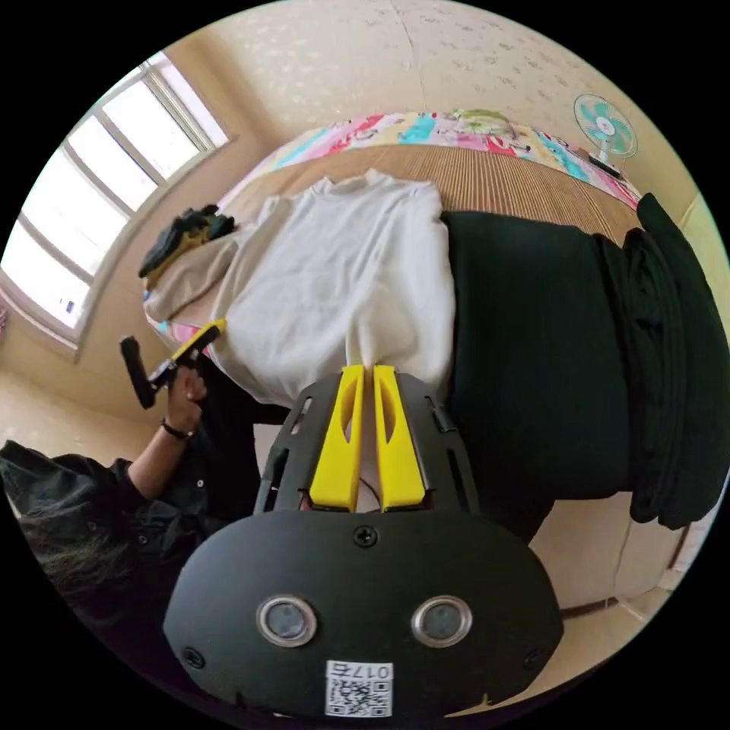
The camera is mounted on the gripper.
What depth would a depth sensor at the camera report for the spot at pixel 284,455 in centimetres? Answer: Around 7.3 cm.
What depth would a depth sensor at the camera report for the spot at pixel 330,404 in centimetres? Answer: Around 9.3 cm.
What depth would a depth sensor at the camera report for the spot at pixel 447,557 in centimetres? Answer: Around 3.8 cm.
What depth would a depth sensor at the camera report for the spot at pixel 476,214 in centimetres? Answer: Around 21.1 cm.
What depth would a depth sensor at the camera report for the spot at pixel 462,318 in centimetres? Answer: Around 17.3 cm.
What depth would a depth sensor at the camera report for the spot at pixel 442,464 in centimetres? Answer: Around 6.8 cm.
